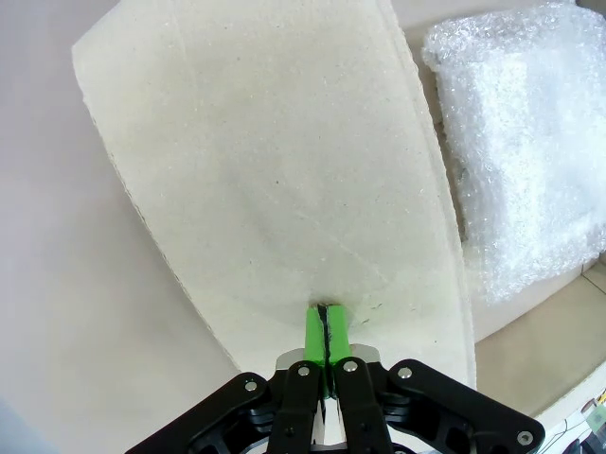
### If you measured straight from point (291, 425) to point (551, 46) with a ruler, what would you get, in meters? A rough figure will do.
0.31 m

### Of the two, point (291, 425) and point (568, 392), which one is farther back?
point (568, 392)

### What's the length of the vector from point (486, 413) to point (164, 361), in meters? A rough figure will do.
0.25 m

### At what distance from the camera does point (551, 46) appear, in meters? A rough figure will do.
0.19 m

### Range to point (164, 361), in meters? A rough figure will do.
0.26 m

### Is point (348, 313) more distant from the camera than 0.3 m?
no

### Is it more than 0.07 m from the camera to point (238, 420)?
yes

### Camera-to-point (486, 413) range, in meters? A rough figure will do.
0.08 m

